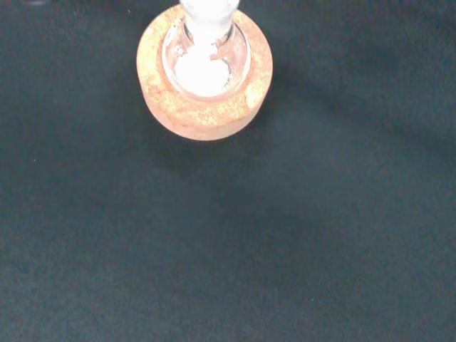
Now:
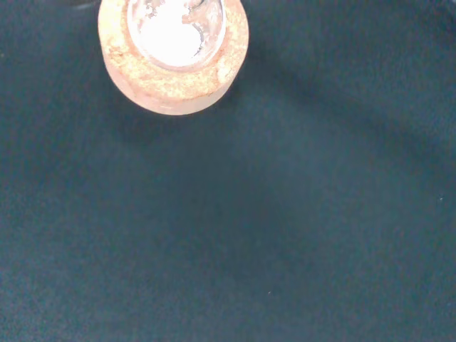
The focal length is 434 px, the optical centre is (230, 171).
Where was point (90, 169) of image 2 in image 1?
[139, 195]
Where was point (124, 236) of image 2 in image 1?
[173, 254]
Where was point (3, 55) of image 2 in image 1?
[57, 101]
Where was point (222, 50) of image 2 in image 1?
[249, 78]
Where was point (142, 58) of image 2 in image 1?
[178, 92]
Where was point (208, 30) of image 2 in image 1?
[235, 63]
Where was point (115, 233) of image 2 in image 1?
[164, 252]
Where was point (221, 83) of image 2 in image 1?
[251, 108]
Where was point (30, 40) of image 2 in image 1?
[80, 86]
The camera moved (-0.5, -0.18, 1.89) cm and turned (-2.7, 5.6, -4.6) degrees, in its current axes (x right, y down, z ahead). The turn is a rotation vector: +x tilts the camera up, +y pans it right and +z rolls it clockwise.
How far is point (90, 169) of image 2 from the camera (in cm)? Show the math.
Match in image 1: (139, 195)
Lens distortion: small
Corrected for the turn = (139, 195) rotated by (2.7, -5.6, 4.6) degrees = (93, 166)
Shift in x = 93 - 90 = 3 px, too small to triangulate
Depth by eye: about 23.4 cm
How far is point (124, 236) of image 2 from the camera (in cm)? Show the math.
Match in image 1: (173, 254)
Lens distortion: small
Corrected for the turn = (173, 254) rotated by (2.7, -5.6, 4.6) degrees = (124, 228)
Shift in y = 228 - 236 = -8 px, too small to triangulate
Depth by eye: about 23.2 cm
